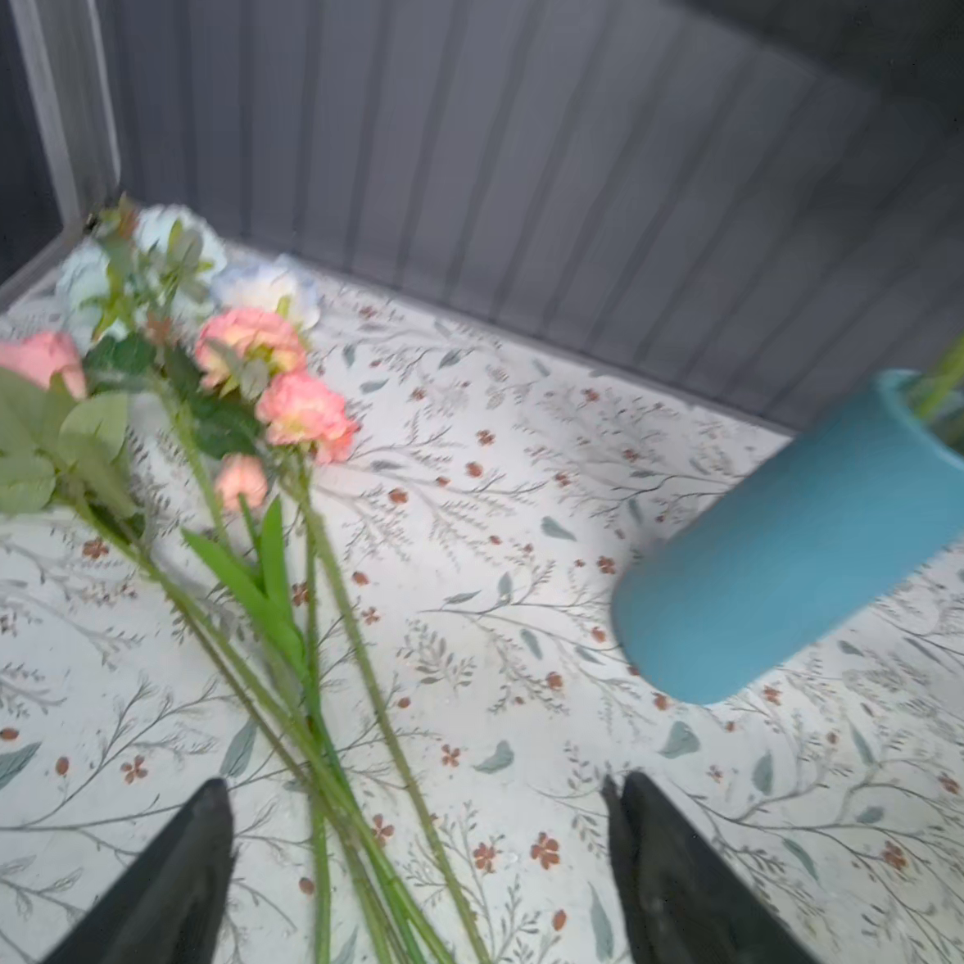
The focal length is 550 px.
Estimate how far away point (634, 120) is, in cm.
46.6
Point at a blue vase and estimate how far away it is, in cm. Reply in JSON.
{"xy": [867, 493], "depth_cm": 25.0}
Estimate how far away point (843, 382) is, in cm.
60.7
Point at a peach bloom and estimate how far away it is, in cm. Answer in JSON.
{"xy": [37, 356], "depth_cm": 35.0}
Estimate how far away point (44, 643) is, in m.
0.30
